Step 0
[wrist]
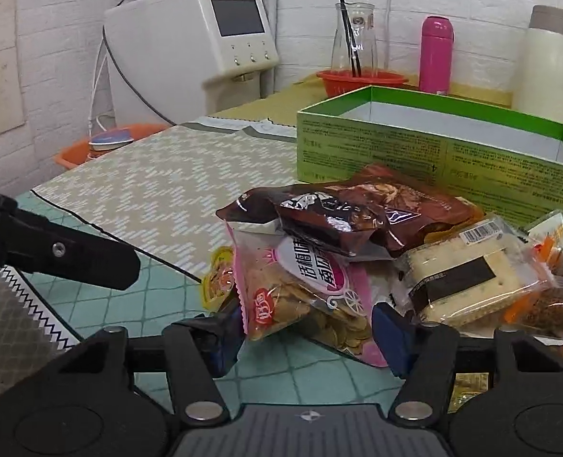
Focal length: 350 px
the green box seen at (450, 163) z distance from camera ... 260mm
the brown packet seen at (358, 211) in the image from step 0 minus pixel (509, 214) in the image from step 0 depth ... -43mm
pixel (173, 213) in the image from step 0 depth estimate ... 309mm
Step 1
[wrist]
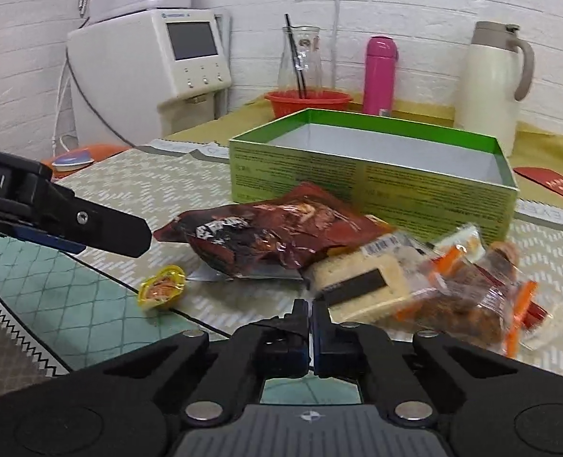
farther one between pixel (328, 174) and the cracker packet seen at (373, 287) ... pixel (328, 174)
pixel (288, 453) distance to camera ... 45mm
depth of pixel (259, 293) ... 256mm
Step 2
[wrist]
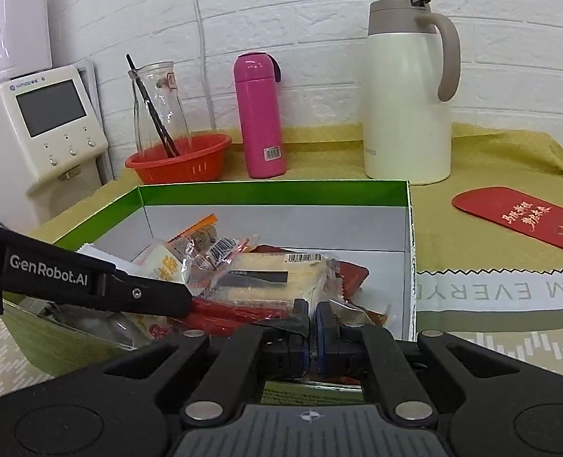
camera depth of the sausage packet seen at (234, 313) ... 170mm
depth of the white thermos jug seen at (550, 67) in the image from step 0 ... 443mm
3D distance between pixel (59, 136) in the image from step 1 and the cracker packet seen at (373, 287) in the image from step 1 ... 1118mm
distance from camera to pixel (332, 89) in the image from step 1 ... 796mm
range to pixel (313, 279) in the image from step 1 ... 239mm
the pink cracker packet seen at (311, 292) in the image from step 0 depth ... 165mm
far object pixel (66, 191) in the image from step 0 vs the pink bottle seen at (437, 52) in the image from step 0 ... the pink bottle seen at (437, 52) in the image from step 0
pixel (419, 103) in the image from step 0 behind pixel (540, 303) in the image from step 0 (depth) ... 287mm
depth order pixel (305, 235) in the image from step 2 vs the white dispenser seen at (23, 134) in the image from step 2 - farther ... the white dispenser seen at (23, 134) in the image from step 2
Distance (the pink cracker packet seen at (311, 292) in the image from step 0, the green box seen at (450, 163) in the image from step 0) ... 174mm
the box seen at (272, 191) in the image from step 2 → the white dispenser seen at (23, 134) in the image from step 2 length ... 554mm
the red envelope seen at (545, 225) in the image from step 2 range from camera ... 307mm
